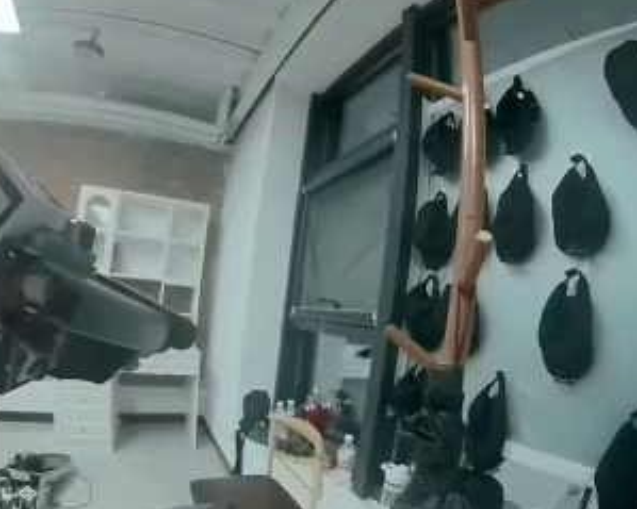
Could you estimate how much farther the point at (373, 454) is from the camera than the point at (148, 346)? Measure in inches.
34.1
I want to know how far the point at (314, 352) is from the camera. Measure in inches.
81.3
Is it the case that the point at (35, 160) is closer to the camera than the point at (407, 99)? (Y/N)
N
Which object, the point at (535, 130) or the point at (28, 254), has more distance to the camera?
point at (535, 130)
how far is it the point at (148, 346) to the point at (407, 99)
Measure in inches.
55.7
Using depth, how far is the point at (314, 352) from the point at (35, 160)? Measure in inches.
114.9
